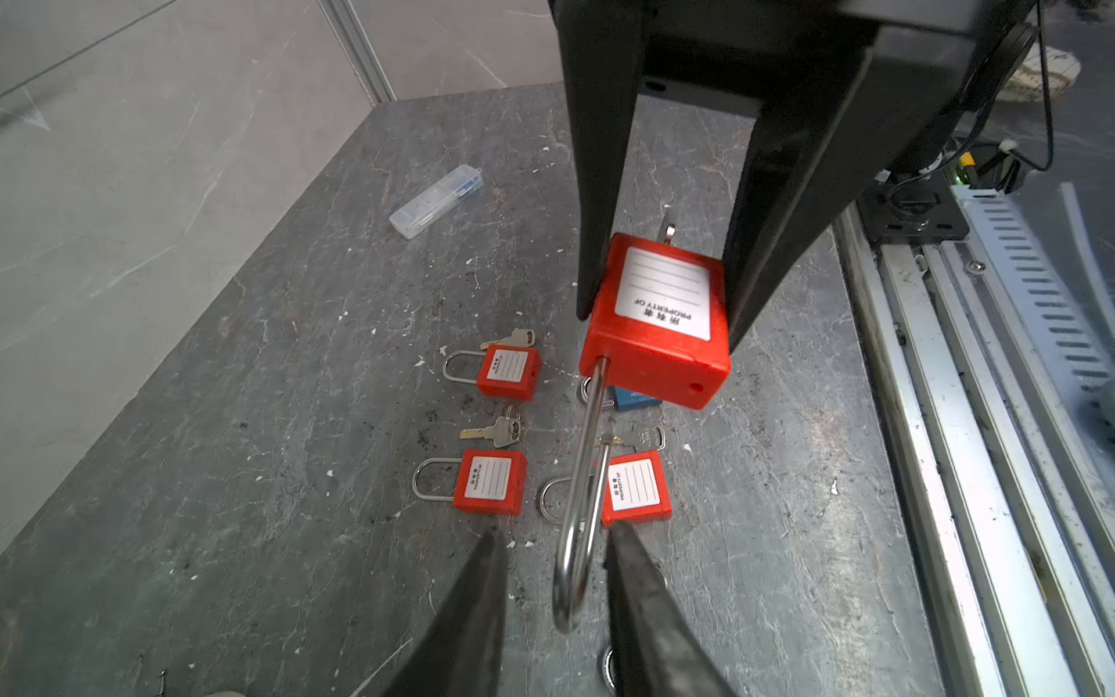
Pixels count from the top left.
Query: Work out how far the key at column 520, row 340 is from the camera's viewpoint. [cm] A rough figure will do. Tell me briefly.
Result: Roughly 36 cm from the viewpoint.
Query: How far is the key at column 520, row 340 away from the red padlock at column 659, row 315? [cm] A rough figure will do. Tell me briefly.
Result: Looks like 26 cm.
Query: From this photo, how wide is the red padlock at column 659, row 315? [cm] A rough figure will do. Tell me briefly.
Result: Around 4 cm, I'd say.
